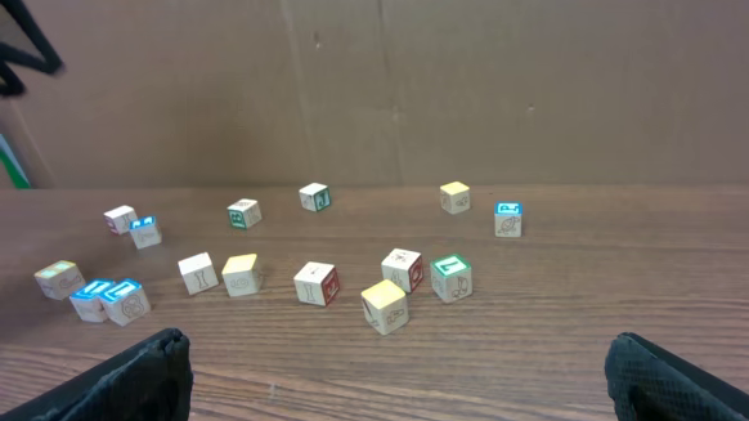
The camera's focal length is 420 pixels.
If rows were numbered upward starting from the bottom edge, which of the blue-faced cube at <507, 209> or the wooden cube at <381, 298> would be in a lower-numbered row? -> The wooden cube.
If detections are sorted by top-left-origin y in descending order, which comes first, the blue-faced cube at <507, 209> or the wooden cube at <381, 298>? -> The wooden cube.
Which appears later when sweeping across the photo from right to left, the pale cube at <196, 267> or the wooden cube at <381, 298>? -> The pale cube.
To make more packing room between the gripper and the pale cube at <196, 267>, which direction should the pale cube at <196, 267> be pushed, as seen from the camera, left or right? -> Left.
If someone accidentally deleted half the image and the blue-faced cube at <507, 209> vanished, which half went, right or left? -> Right.
To nest the wooden cube at <381, 298> onto the blue-faced cube at <507, 209>, which horizontal direction must the wooden cube at <381, 298> move as the camera sees it: right or left? -> Right.
